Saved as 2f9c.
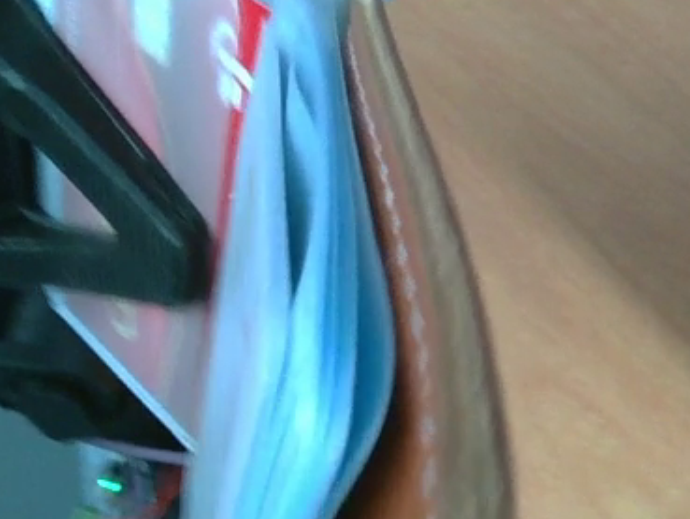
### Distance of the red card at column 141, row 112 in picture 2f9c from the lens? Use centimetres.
11

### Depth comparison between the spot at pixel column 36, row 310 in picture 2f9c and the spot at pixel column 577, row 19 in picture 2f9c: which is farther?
spot at pixel column 577, row 19 in picture 2f9c

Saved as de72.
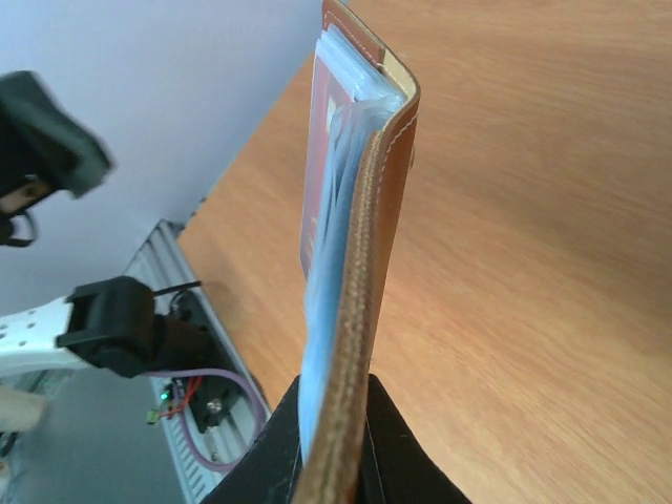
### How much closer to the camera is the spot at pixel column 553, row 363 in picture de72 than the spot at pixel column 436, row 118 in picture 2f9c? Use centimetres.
24

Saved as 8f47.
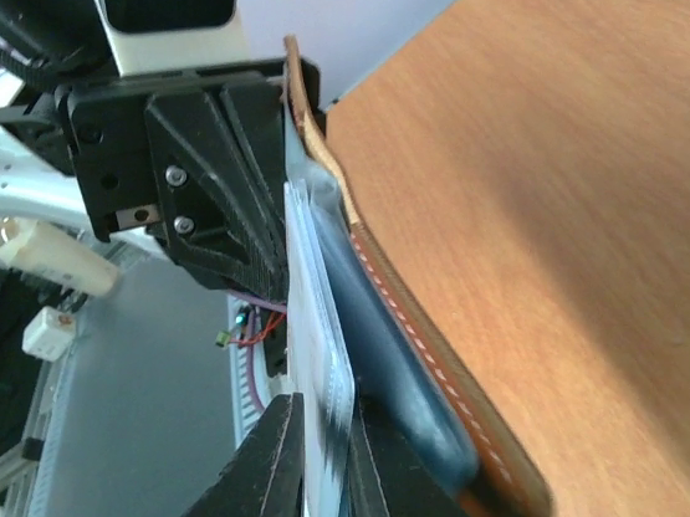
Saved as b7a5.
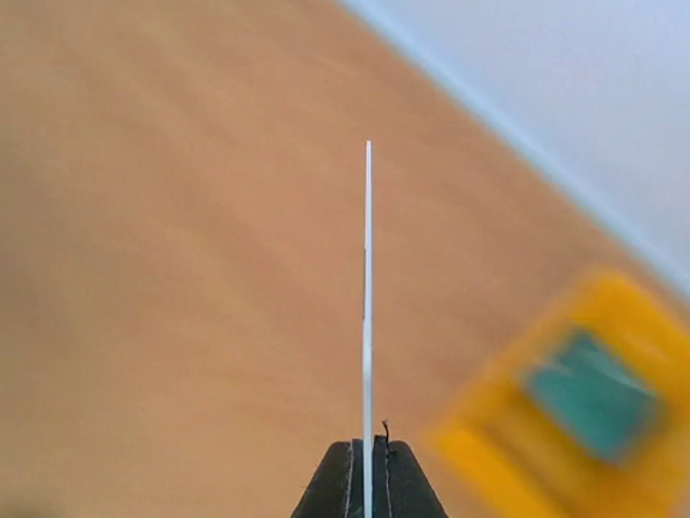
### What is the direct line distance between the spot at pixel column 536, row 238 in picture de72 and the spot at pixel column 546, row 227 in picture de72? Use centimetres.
1

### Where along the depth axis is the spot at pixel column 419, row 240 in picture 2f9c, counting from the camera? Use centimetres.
8

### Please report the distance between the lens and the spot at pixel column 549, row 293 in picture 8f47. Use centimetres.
33

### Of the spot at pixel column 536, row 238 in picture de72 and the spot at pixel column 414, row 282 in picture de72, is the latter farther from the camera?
yes

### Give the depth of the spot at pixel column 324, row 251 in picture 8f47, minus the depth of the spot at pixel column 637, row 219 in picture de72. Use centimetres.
-16

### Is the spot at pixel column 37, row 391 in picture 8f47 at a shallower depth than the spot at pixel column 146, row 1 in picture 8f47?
no

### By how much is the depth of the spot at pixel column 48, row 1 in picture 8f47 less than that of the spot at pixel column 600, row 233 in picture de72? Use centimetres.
9

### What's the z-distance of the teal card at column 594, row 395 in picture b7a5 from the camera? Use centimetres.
41

